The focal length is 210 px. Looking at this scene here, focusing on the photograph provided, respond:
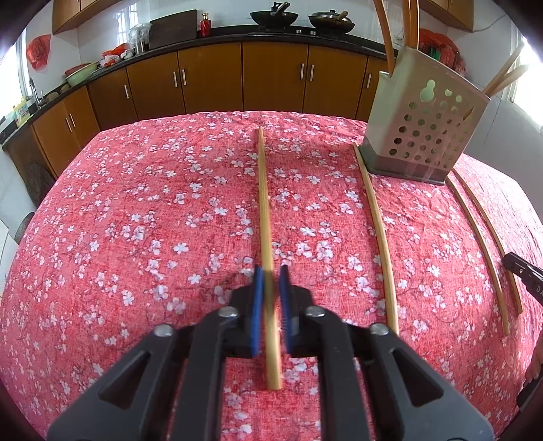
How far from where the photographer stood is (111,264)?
0.410ft

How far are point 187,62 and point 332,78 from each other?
0.866 m

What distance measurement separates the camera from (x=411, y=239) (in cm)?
15.0

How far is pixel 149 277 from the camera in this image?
0.401 feet

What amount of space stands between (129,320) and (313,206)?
163 mm

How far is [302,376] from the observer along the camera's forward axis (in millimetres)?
90

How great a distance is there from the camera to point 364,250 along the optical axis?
144 mm

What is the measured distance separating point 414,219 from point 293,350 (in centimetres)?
16.8

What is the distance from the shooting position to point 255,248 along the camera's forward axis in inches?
5.60

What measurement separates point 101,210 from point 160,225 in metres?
0.083

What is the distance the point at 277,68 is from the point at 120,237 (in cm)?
122.4

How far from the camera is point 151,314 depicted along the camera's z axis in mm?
107

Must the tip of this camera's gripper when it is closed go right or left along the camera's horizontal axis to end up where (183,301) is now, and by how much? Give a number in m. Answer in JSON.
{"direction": "left", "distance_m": 0.054}

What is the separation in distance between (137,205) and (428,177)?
0.322 m

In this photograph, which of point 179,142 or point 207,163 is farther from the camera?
point 179,142

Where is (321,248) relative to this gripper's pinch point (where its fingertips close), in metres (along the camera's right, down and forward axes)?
(0.036, -0.016, 0.013)

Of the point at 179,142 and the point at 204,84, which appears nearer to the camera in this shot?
the point at 179,142

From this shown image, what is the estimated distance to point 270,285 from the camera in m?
0.122

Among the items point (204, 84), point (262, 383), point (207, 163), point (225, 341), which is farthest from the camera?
point (204, 84)

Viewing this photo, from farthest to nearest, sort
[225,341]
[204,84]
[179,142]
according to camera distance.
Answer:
1. [204,84]
2. [179,142]
3. [225,341]

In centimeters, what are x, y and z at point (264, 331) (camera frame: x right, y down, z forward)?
(-0.4, 6.2, 10.7)

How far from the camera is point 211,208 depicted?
0.164m

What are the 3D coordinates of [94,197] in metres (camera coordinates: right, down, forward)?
(-0.195, -0.026, 0.169)

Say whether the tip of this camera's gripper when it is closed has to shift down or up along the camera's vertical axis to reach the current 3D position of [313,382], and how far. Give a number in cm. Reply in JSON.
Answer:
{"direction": "down", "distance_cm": 5.3}

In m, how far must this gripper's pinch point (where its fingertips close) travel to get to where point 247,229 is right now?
0.040

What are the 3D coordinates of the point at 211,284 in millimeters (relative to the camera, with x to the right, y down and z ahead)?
(-38, 40, 124)

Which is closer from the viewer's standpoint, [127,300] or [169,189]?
[127,300]
